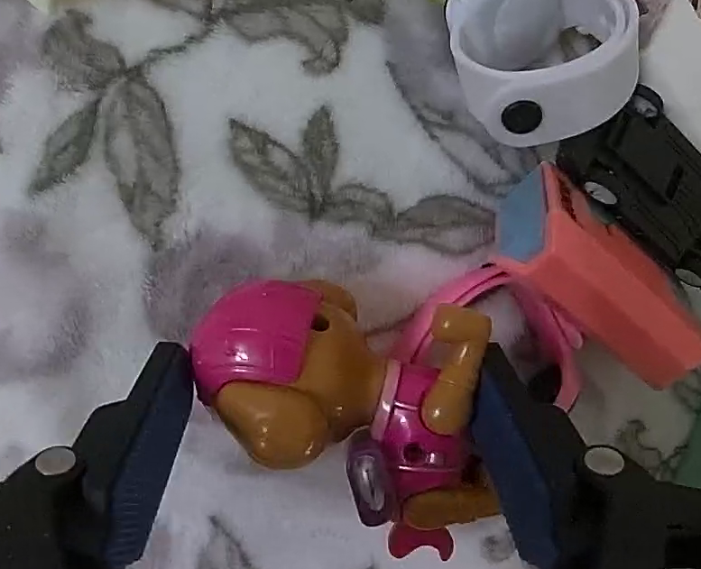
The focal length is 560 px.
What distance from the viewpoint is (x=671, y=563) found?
70 mm

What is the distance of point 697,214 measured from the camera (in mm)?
144

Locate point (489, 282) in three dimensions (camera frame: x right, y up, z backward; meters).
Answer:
(0.036, 0.000, -0.140)

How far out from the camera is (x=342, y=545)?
148mm

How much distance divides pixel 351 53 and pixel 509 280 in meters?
0.075

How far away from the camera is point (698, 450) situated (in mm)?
165

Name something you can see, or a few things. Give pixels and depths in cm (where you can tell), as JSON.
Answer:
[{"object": "coral box", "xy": [605, 295], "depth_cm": 12.3}, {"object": "pup figurine", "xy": [326, 405], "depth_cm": 11.0}, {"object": "black toy car", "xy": [659, 188], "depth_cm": 13.6}, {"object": "white band", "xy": [542, 61]}, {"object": "white block", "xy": [696, 61], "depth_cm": 13.7}]

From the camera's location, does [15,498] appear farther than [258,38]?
No

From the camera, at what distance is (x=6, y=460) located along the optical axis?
126mm

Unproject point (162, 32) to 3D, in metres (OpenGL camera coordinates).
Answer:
(-0.051, 0.067, -0.132)

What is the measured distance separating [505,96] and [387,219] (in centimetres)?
4.7

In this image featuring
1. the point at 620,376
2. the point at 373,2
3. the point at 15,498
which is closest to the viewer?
the point at 15,498

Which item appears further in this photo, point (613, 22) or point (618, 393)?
point (618, 393)

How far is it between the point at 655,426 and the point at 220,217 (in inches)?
6.27

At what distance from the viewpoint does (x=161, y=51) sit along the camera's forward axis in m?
0.133

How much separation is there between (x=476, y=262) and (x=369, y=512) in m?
0.075

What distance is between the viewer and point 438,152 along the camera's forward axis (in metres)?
0.150

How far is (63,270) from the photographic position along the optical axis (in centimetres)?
12.9
